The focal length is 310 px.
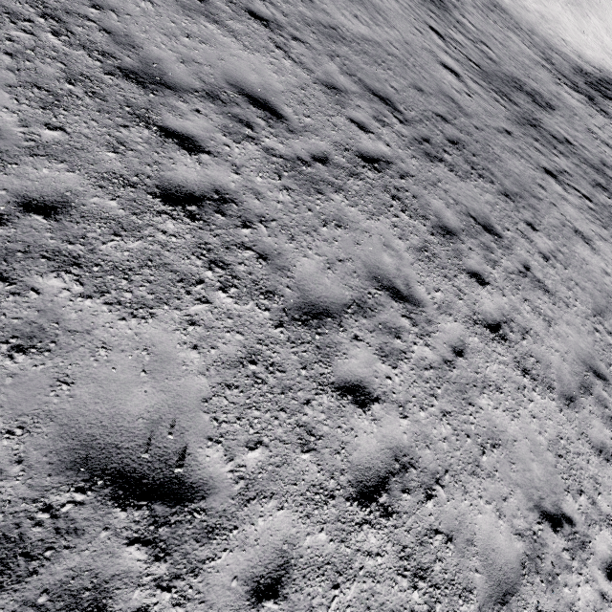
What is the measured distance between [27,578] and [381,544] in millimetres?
3008

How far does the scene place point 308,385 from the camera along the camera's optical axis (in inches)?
141

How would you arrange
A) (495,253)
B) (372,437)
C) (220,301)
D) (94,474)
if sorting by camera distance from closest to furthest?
(94,474) < (220,301) < (372,437) < (495,253)

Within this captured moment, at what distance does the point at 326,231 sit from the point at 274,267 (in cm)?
123

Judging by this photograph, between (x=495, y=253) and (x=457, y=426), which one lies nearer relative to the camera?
(x=457, y=426)

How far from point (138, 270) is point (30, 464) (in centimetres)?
183

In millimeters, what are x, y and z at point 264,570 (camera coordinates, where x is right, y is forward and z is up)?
(-365, 2686, -2320)

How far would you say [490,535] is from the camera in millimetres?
3963

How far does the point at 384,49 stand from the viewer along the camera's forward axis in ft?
31.3

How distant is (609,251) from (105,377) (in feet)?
49.8

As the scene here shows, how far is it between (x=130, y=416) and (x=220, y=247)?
2.08m

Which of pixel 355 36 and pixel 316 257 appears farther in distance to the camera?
pixel 355 36

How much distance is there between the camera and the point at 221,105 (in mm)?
4922

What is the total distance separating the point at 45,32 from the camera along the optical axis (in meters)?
3.95

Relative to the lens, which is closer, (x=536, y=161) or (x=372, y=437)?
(x=372, y=437)

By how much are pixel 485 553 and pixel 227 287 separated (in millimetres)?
4587

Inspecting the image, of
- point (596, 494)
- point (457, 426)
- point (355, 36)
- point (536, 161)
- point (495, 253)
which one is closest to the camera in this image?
point (457, 426)

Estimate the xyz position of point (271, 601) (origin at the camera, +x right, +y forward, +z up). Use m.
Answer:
(-0.30, 2.62, -2.54)

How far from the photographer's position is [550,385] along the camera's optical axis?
5.93 m

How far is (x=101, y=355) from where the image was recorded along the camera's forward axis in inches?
108

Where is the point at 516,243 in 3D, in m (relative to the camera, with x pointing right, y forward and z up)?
(5.39, 7.83, 1.60)

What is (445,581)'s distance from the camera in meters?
3.43

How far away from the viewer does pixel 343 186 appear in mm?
5480
